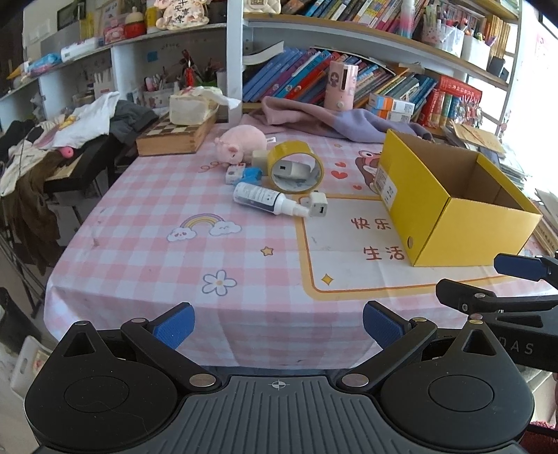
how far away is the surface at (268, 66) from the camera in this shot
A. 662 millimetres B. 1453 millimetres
A. 662 millimetres
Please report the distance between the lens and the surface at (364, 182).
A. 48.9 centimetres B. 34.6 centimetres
A. 48.9 centimetres
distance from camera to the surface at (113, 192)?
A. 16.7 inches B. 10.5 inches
A. 16.7 inches
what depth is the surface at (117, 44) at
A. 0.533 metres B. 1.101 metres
A. 0.533 metres
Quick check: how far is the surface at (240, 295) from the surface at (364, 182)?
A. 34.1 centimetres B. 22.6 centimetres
A. 34.1 centimetres
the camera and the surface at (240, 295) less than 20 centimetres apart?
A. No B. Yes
A. No
